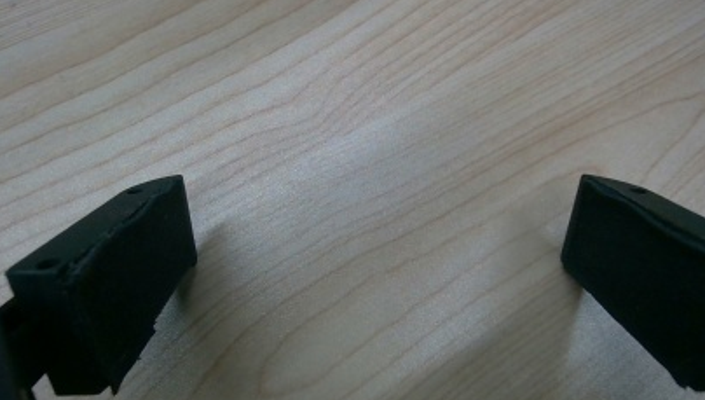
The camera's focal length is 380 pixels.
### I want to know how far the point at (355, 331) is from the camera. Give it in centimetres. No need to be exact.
Approximately 9 centimetres.

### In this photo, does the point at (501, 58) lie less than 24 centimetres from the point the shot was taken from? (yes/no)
Yes.

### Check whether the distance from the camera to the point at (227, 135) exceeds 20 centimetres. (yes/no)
No.

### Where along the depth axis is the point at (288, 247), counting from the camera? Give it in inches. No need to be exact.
It's about 4 inches away.

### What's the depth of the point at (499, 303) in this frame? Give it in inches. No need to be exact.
It's 4 inches away.

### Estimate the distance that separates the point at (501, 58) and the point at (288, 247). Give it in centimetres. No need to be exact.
It comes to 9 centimetres.

